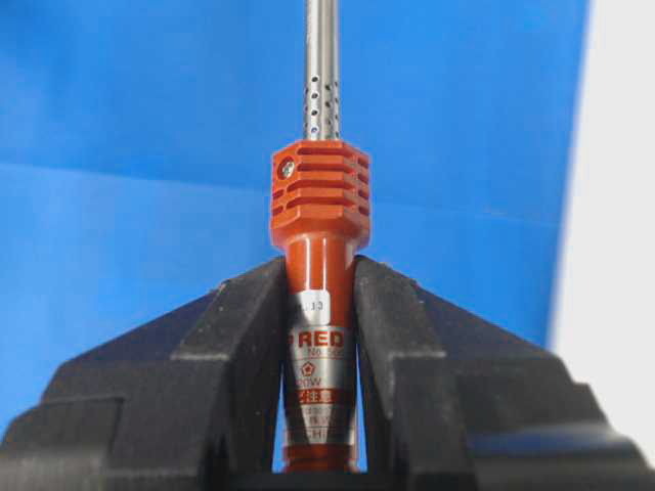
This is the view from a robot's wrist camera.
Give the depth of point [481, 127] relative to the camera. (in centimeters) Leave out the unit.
25.4

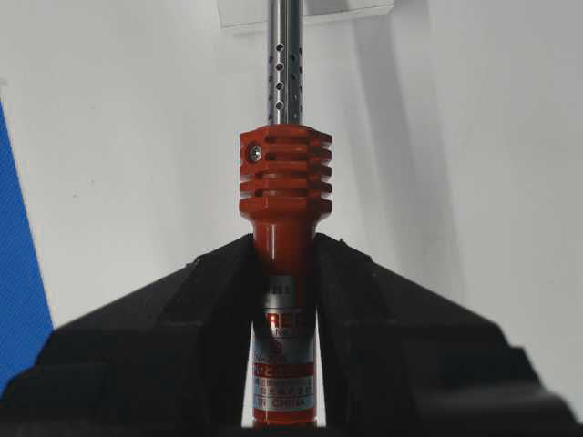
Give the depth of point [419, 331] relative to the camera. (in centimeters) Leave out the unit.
8.1

